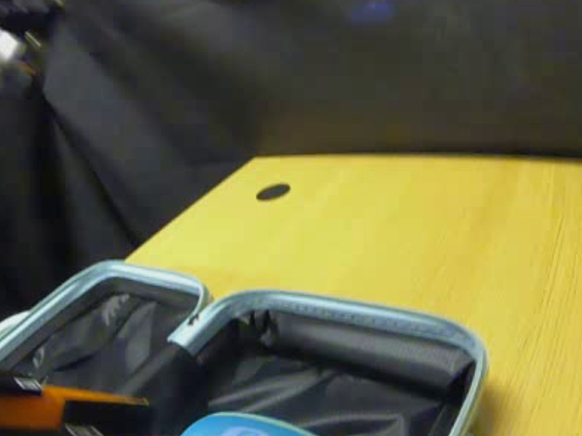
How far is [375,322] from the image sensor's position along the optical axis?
35.7 centimetres

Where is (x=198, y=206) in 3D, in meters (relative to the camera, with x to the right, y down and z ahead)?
(-0.151, -0.024, 0.775)

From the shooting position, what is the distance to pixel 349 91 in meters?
0.650

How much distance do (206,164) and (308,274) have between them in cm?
40.8

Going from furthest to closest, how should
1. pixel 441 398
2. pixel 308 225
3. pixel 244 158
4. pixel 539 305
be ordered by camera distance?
pixel 244 158
pixel 308 225
pixel 539 305
pixel 441 398

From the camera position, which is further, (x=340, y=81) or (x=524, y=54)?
(x=340, y=81)

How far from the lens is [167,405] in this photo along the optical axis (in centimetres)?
36.2

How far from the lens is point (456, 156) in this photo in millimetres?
654

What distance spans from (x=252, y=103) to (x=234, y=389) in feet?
1.622

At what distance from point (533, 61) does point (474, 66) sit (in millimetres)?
80

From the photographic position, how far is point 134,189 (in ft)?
3.043

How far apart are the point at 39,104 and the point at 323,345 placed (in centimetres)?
80.5

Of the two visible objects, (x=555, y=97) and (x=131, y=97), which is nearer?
(x=555, y=97)

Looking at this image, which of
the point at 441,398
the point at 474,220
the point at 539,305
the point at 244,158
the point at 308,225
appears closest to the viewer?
the point at 441,398

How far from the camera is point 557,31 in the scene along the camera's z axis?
48.5 centimetres

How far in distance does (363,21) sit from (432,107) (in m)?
0.160

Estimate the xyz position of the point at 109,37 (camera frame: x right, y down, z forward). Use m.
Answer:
(-0.302, -0.366, 0.734)

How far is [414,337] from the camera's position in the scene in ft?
1.119

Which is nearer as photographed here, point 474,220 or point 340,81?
point 474,220

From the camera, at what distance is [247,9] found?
624 mm

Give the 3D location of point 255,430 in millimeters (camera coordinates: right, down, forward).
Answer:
(-8, 55, 98)

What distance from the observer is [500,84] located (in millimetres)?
562

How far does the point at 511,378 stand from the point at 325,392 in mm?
156
